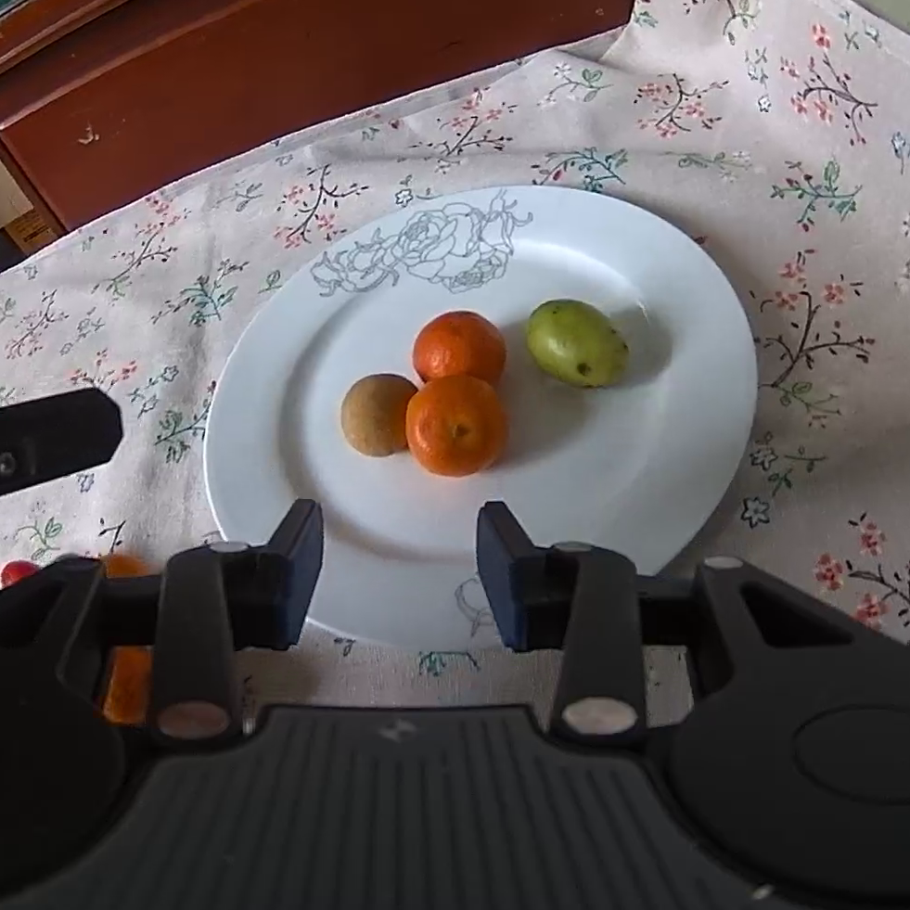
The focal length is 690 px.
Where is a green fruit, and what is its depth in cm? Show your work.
Position in the image: (577, 344)
Edges: (528, 320), (626, 369)
Size in the image = sqrt((626 - 528)^2 + (369 - 320)^2) = 110 px
Actual size: about 3.7 cm
Distance = focal length * actual size / size in the image = 690 * 3.7 / 110 = 23.2 cm
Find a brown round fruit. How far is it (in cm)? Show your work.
Position in the image: (378, 414)
Edges: (368, 456), (383, 374)
Size in the image = sqrt((383 - 368)^2 + (456 - 374)^2) = 83 px
Actual size: about 2.8 cm
Distance = focal length * actual size / size in the image = 690 * 2.8 / 83 = 23.3 cm
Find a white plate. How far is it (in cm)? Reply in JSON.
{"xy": [674, 437], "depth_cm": 20.6}
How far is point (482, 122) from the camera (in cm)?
36.9
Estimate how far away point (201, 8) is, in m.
0.337
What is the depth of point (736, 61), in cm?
30.4
